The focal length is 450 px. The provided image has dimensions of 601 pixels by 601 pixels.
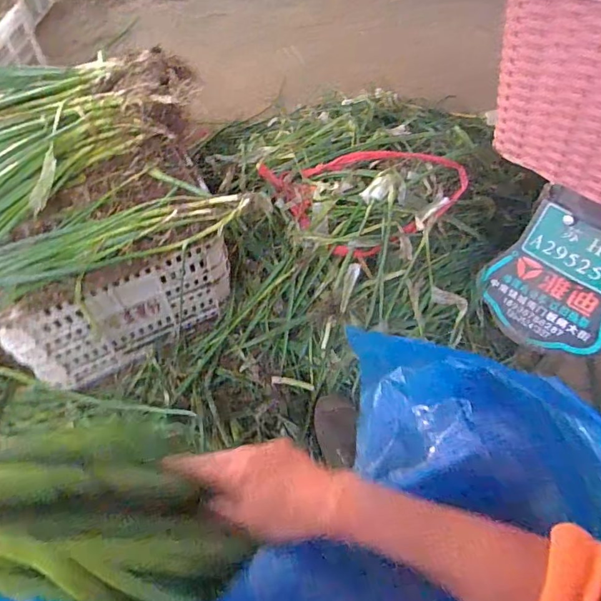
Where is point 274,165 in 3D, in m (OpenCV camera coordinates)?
(-0.056, -0.288, 0.930)

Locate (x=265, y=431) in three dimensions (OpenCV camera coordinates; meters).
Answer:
(-0.069, 0.244, 0.898)

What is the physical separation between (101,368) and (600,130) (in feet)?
2.996

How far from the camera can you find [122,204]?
30.03 inches

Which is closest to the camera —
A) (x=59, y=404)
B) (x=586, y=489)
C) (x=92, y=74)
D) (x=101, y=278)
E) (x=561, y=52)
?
(x=586, y=489)

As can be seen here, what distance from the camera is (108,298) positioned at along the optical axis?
2.480 feet

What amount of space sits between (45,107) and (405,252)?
0.706 metres

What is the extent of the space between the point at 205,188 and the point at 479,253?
0.519m

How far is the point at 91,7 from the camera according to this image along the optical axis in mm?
1485

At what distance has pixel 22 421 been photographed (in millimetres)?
920

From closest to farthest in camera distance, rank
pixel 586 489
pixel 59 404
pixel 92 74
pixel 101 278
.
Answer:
pixel 586 489, pixel 101 278, pixel 92 74, pixel 59 404

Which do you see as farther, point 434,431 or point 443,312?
point 443,312

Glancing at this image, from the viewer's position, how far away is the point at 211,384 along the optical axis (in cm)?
92.5

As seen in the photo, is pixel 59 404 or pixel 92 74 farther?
pixel 59 404

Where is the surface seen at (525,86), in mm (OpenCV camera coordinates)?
(268, -257, 528)

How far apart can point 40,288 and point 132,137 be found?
0.308 metres

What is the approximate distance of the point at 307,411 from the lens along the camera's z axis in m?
0.914

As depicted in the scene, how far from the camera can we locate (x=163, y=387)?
0.914 meters

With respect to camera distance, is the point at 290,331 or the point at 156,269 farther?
the point at 290,331

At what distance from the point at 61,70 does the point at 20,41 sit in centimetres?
31.8

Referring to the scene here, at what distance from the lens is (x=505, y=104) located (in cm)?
56.6

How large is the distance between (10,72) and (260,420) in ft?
2.774

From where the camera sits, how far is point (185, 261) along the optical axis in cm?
77.8
